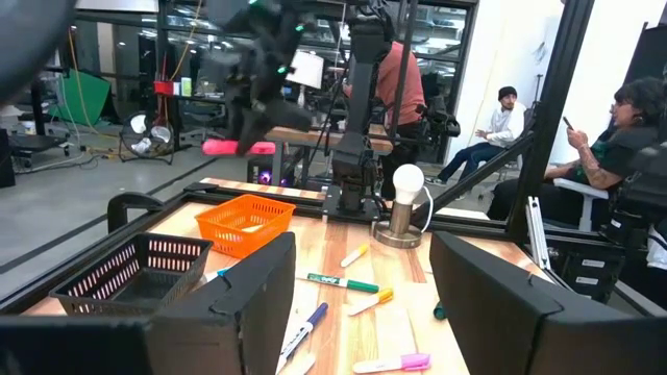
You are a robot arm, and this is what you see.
Of the point at <54, 224> and the point at <189, 17>, which is a longer way from the camera? point at <189, 17>
Of the point at <368, 271> and the point at <539, 20>, which is a longer way from the camera? point at <539, 20>
Of the point at <258, 126> and the point at <485, 81>, which is a longer way from the camera? point at <485, 81>
For this image, determine the depth of the point at <177, 166>. Answer in feet. 12.7
